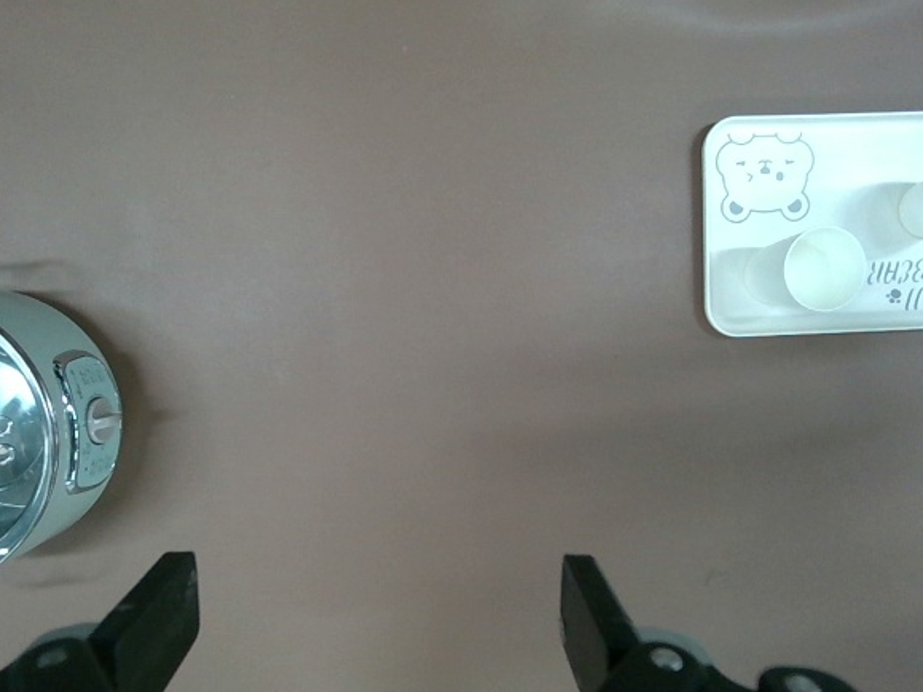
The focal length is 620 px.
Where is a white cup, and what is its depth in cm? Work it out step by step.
Pixel: (815, 268)
Opposite edges: (794, 237), (821, 312)
Span in pixels = √((821 - 794)² + (312 - 237)²) = 80 px
True span ≈ 7.2 cm
Distance = focal length · true span / span in pixels = 620 · 7.2 / 80 = 55.8 cm
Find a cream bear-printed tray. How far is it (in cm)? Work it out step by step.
Pixel: (783, 176)
Opposite edges: (813, 115), (813, 332)
Span in pixels = 332 - 115 = 217 px
True span ≈ 22.2 cm
Distance = focal length · true span / span in pixels = 620 · 22.2 / 217 = 63.4 cm
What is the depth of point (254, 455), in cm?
62.6
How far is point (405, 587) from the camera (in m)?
0.641
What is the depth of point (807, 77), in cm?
62.6
